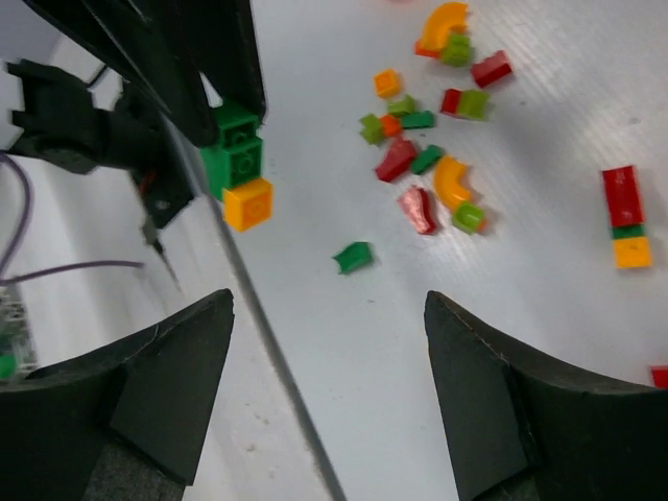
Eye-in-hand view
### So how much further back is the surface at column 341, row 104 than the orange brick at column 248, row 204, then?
19.8 cm

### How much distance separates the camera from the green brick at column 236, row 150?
13.9 cm

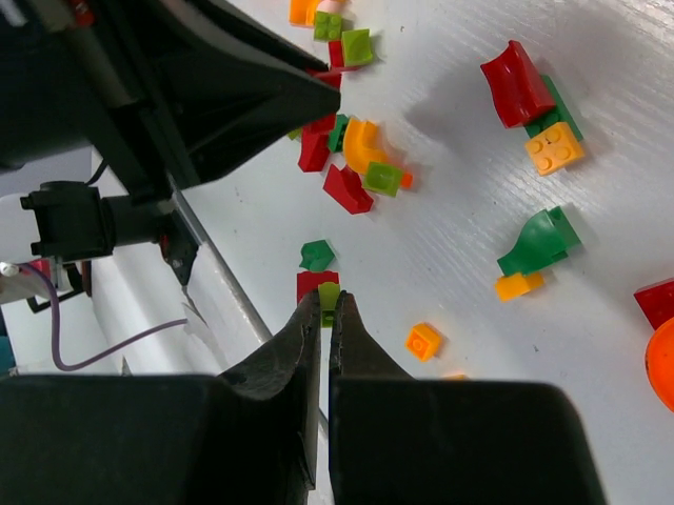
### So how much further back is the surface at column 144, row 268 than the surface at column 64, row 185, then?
21.4 cm

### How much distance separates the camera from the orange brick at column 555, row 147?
16.4 cm

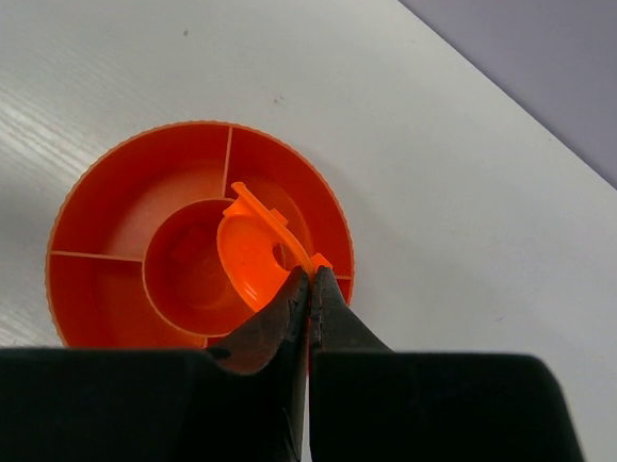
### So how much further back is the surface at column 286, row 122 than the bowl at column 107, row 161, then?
12.0 cm

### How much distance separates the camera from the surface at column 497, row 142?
37.3 cm

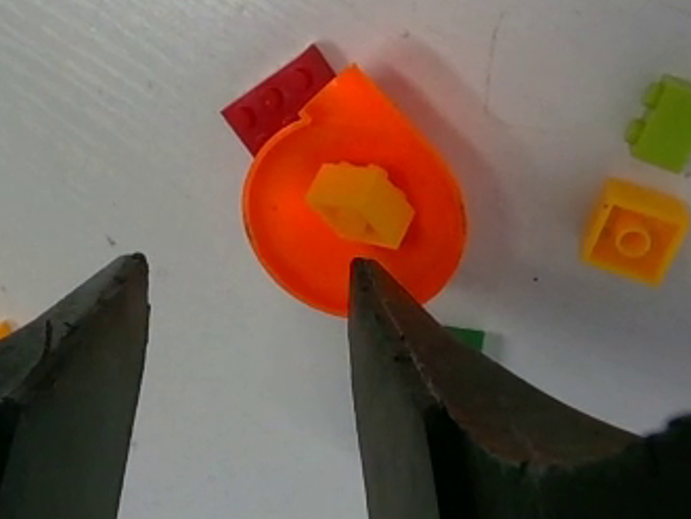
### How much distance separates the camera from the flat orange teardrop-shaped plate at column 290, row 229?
18.1 cm

